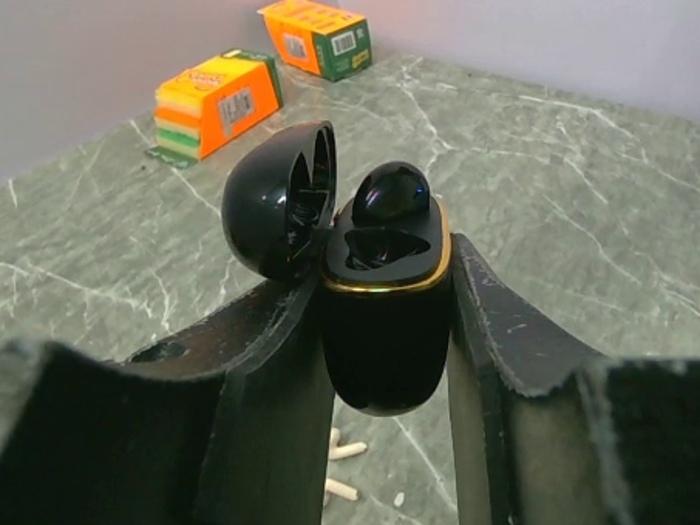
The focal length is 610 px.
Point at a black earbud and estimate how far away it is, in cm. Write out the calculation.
Location: (394, 192)
Edges: (356, 193), (430, 193)
Apparent span = 430 - 356 = 74 px
Actual span ≈ 1.6 cm
Depth = focal length * actual span / apparent span = 610 * 1.6 / 74 = 13.2 cm
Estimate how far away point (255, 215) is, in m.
0.096
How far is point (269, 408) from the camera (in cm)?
7.5
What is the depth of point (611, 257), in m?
0.497
